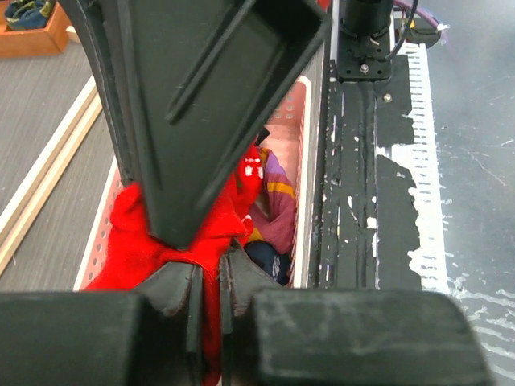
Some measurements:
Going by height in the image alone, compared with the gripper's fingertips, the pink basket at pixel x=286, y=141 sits higher.
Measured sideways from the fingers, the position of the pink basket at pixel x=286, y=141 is 4in to the right.
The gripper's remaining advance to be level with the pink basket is 10in.
